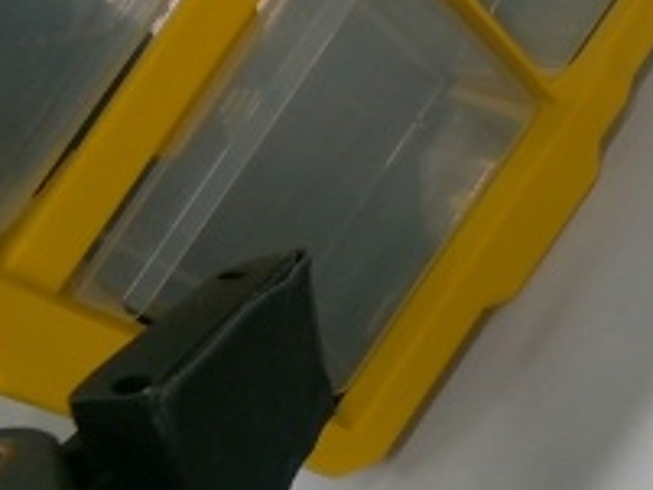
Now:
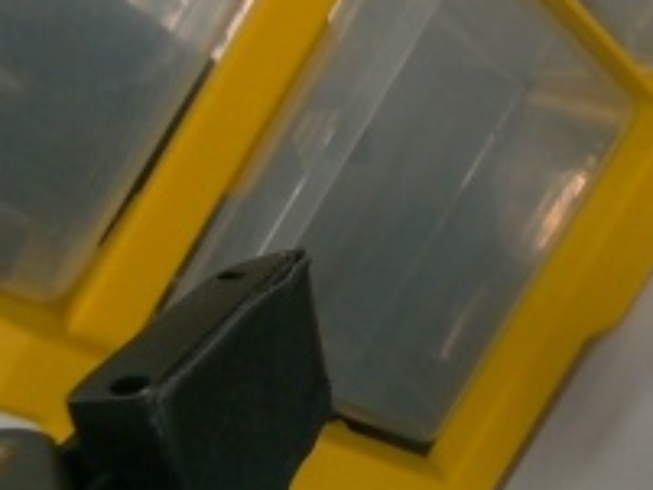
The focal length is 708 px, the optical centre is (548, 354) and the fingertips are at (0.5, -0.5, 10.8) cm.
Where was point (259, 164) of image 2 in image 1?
[187, 132]
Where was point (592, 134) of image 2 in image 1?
[499, 127]
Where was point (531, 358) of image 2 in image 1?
[434, 323]
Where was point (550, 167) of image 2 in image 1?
[463, 154]
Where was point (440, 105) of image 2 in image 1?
[359, 92]
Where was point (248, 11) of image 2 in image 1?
out of view
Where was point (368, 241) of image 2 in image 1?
[288, 210]
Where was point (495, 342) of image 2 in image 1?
[404, 308]
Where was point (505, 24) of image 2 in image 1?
[421, 24]
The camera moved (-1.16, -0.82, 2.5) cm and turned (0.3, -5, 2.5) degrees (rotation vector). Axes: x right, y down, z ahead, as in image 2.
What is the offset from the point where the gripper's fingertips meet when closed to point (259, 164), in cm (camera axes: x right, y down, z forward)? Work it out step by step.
Match in image 1: (187, 132)
Lens distortion: small
Without the rotation = (187, 132) rotated by (-0.3, 5, -2.5) degrees = (253, 159)
Parallax in x = 253 - 259 = -6 px, too small to triangulate
Estimated depth: about 14.4 cm
Right of the camera = (x - centre x) * depth / focal length = (259 - 548) * 14.4 / 708 = -5.9 cm
Down from the camera = (y - centre y) * depth / focal length = (164 - 354) * 14.4 / 708 = -3.9 cm
From the fingertips = (right, down, depth) - fingertips = (-5.9, -3.9, 14.4) - (0.5, -0.5, 10.8) = (-6.4, -3.4, 3.6) cm
If I closed now, would that point be between the fingertips? no
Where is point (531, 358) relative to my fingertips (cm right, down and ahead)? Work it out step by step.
Match in image 1: (434, 323)
Lens distortion: small
Without the rotation = (434, 323) rotated by (-0.3, 5, -2.5) degrees = (496, 331)
Parallax in x = 496 - 531 = -35 px
Pixels from centre = 496 - 548 = -52 px
Depth = (focal length * move right - pixels from centre * move ahead) / parallax = (708 * (-1.16) - (-52) * 2.5) / (-35) = (-821.28 - (-130)) / (-35) = -691.28 / (-35) = 19.8 cm
Right of the camera = (x - centre x) * depth / focal length = (531 - 548) * 19.8 / 708 = -0.5 cm
Down from the camera = (y - centre y) * depth / focal length = (358 - 354) * 19.8 / 708 = 0.1 cm
From the fingertips = (right, down, depth) - fingertips = (-0.5, 0.1, 19.8) - (0.5, -0.5, 10.8) = (-1.0, 0.6, 9.0) cm
If I closed now, would that point be between the fingertips? no
